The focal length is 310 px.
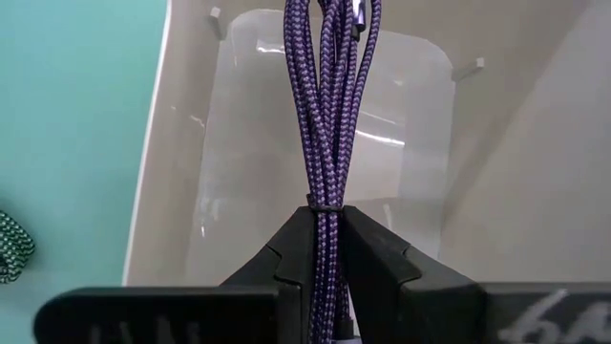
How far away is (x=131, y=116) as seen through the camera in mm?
147

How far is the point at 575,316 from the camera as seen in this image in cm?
3.6

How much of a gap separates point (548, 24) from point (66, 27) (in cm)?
20.4

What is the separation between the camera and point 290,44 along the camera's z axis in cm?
9.7

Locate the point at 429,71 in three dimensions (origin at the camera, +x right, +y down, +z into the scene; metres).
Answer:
(0.065, -0.051, 0.159)

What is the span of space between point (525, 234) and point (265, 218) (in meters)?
0.107

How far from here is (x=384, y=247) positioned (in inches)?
2.87

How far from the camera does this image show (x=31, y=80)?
0.467 ft

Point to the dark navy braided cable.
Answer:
[331,106]

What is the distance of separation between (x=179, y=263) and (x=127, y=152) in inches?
2.27

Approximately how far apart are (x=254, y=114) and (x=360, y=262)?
93mm

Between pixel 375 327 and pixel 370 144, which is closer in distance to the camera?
pixel 375 327

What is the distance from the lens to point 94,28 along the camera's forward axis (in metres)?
0.145

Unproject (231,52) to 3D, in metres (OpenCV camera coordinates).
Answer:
(-0.034, -0.056, 0.148)

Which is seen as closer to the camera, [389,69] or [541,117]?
[541,117]

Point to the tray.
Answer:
[182, 143]

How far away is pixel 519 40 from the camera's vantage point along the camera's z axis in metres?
0.124

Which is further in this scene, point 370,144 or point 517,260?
point 370,144

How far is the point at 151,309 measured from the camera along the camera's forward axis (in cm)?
3.4

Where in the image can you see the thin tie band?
(325, 203)
